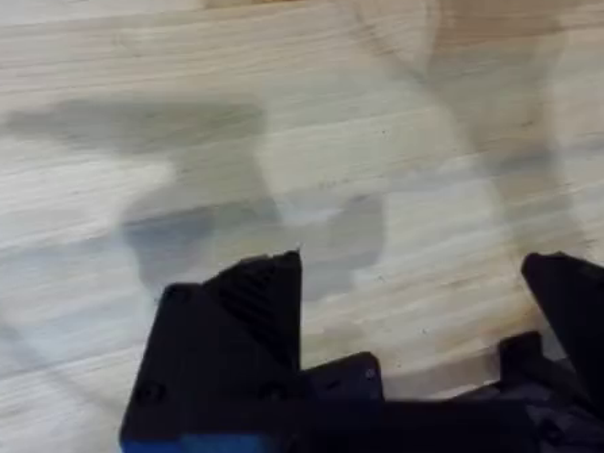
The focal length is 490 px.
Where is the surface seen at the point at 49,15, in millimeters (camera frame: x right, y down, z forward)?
(-163, -136, 318)

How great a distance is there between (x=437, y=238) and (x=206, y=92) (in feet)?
0.753

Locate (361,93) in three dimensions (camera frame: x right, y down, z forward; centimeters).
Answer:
(4.7, -10.5, 39.1)

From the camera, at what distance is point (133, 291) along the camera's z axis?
1.180ft

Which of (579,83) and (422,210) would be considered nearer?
(422,210)

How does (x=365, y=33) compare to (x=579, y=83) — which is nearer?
(x=365, y=33)

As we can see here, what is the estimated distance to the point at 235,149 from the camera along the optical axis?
0.367 m

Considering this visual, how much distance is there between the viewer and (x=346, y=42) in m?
0.381

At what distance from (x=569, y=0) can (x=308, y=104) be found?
26.3 centimetres

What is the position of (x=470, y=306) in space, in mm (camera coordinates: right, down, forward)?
(156, 73, 454)

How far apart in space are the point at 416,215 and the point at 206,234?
0.179m

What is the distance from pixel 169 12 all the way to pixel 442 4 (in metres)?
0.217

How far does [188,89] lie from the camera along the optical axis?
1.152 ft

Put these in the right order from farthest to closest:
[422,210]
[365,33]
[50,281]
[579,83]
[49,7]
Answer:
1. [579,83]
2. [422,210]
3. [365,33]
4. [50,281]
5. [49,7]

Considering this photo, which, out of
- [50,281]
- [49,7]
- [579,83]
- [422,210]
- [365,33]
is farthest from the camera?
[579,83]

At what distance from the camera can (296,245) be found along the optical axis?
393 mm

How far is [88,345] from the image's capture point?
356 millimetres

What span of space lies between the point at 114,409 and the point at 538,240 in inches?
15.64

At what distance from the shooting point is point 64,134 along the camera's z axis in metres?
0.331

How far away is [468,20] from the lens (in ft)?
1.347

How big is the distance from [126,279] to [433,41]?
0.305 m

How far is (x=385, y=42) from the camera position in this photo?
0.391 metres

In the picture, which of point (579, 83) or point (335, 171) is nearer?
point (335, 171)
